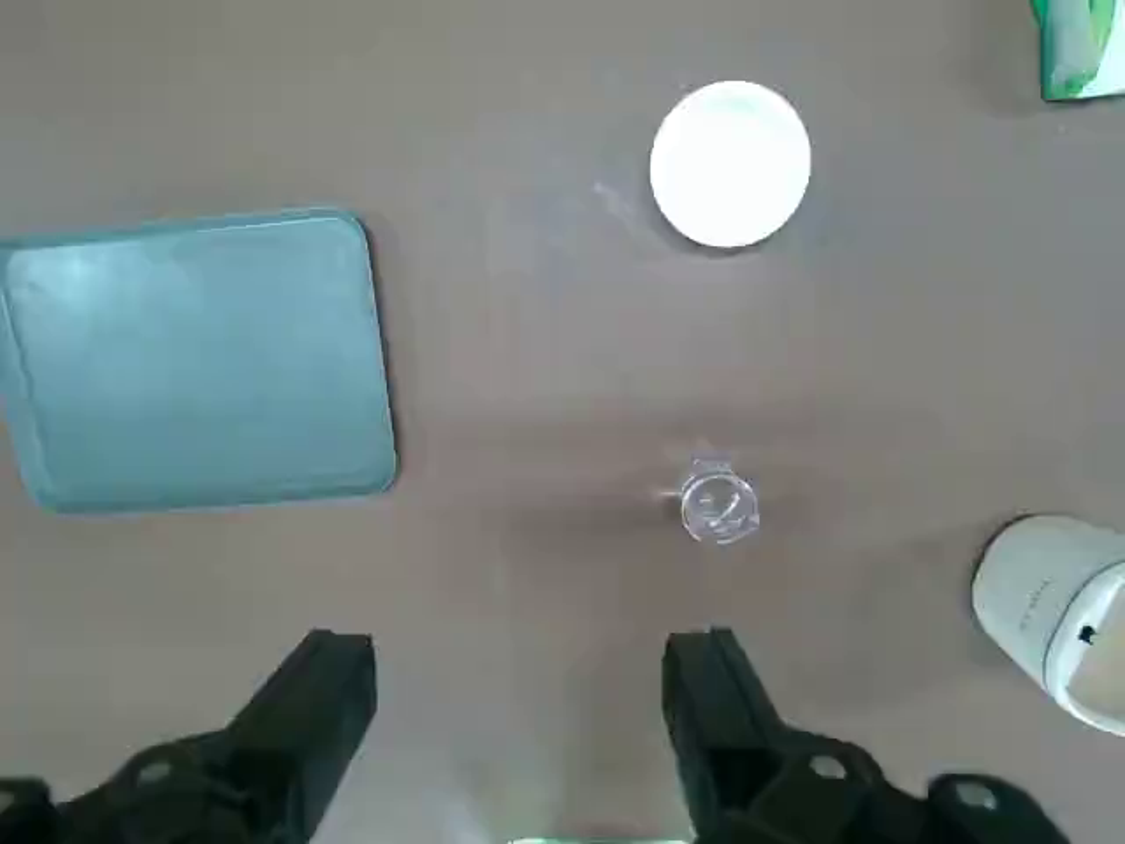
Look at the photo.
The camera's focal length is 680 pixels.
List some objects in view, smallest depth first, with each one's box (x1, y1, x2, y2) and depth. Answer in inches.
1. white canister: [972, 515, 1125, 735], 20.1 in
2. white round lid: [650, 81, 810, 248], 21.4 in
3. blue plastic tray: [0, 209, 396, 512], 23.2 in

